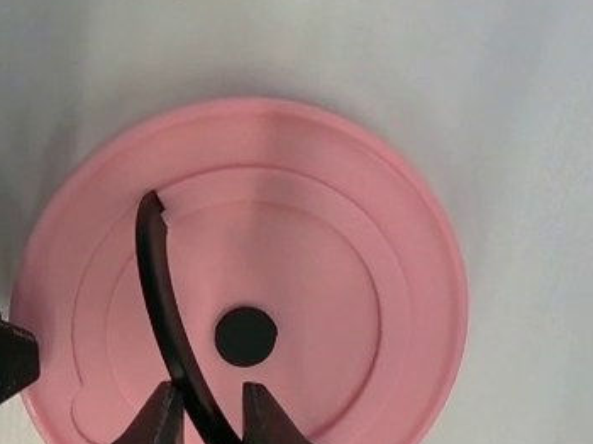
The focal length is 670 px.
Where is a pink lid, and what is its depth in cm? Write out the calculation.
Position in the image: (302, 222)
Endpoints: (19, 275), (466, 297)
Apparent size = √((466 − 19)² + (297 − 275)²) = 448 px
True size ≈ 12.1 cm
Distance = focal length × true size / apparent size = 670 × 12.1 / 448 = 18.1 cm
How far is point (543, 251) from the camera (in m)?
0.20
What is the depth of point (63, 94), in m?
0.17
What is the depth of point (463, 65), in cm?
17.7
